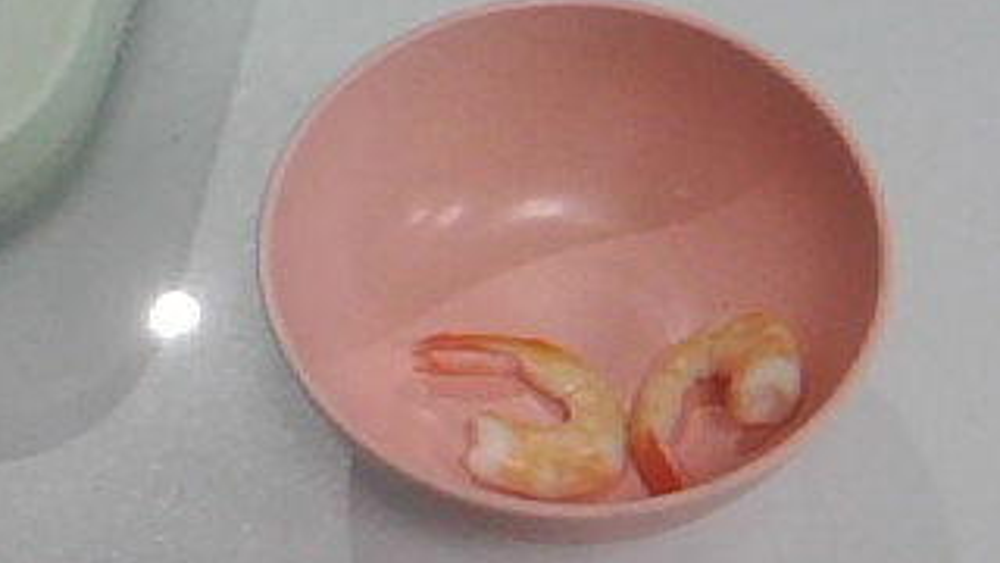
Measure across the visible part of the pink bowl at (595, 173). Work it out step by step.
Physical size ≈ 13.0 cm
Edges: (301, 124), (840, 394)
Size in pixels = √((840 - 301)² + (394 - 124)²) = 603 px
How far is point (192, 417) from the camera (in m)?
0.368
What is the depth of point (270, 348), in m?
0.378
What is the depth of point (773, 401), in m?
0.330
